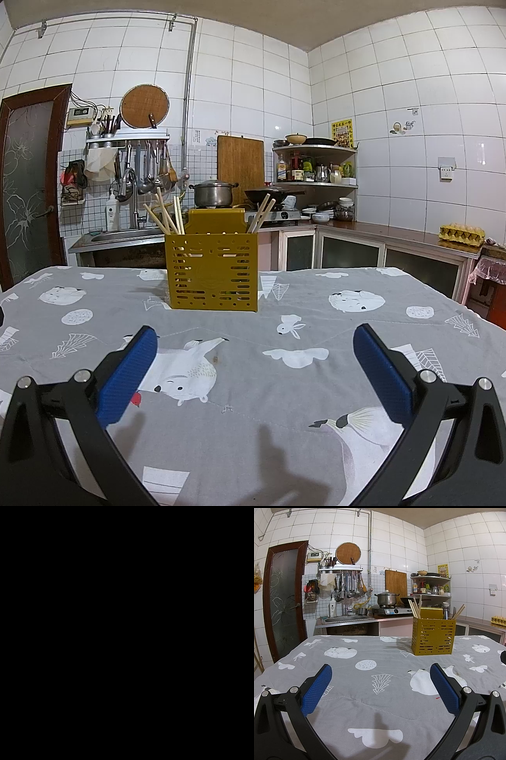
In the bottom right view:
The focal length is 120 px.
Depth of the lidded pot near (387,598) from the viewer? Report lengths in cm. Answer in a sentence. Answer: Looking through the camera, the lidded pot near (387,598) is about 141.1 cm away.
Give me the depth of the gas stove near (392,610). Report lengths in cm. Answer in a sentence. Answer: The gas stove near (392,610) is at a depth of 133.0 cm.
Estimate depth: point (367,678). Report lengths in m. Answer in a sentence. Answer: Measured from the camera, point (367,678) is 0.279 m away.
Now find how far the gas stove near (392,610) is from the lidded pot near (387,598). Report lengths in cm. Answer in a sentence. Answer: As the crow flies, the lidded pot near (387,598) to the gas stove near (392,610) is 19.1 cm.
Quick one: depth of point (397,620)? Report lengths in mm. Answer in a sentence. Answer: Point (397,620) appears at a camera distance of 1364 mm.
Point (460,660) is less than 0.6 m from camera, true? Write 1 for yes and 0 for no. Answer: 1
